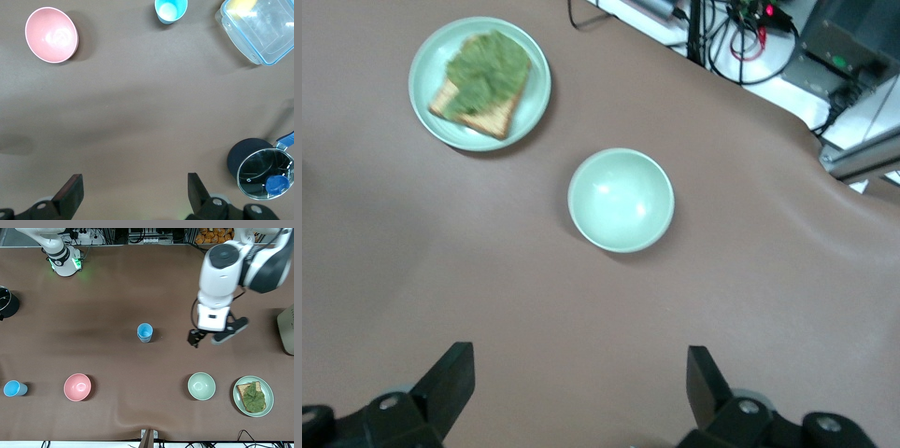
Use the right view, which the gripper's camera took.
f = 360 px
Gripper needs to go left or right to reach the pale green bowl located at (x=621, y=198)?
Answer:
right
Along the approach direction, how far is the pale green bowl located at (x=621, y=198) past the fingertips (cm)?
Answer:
roughly 35.8 cm
